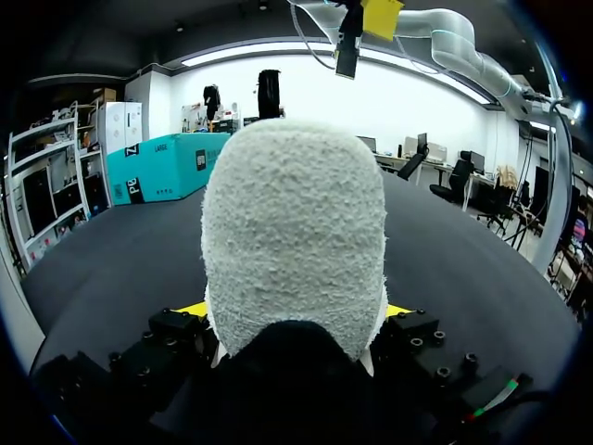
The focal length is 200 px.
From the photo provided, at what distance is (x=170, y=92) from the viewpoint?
255.6 cm

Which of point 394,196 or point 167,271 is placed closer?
point 167,271

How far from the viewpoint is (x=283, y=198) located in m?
0.05

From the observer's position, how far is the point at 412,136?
2.81 m

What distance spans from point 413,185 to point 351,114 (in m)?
2.81

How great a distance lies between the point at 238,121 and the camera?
104.32 inches

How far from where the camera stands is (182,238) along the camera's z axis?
236 mm

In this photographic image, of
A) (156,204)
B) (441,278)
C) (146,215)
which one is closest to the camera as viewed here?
(441,278)

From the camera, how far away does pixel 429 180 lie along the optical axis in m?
2.97

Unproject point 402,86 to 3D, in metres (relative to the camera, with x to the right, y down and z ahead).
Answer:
(1.953, -2.547, 2.453)

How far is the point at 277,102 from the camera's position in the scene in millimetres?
1965

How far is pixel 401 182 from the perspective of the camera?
0.61m

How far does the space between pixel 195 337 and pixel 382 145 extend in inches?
139.50

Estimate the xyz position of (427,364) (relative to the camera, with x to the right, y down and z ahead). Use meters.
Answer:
(0.043, 0.045, 0.040)

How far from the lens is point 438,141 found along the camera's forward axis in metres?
2.80

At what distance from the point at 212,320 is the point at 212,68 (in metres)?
4.04

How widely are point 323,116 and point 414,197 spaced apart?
289.9 centimetres

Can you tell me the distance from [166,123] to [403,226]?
13.320 feet

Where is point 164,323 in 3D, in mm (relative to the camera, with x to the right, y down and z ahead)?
(-53, 39, 59)

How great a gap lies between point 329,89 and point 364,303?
3451 millimetres

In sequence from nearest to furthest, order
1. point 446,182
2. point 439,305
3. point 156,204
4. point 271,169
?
point 271,169 < point 439,305 < point 156,204 < point 446,182

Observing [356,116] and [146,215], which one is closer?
[146,215]

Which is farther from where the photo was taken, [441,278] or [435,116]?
[435,116]
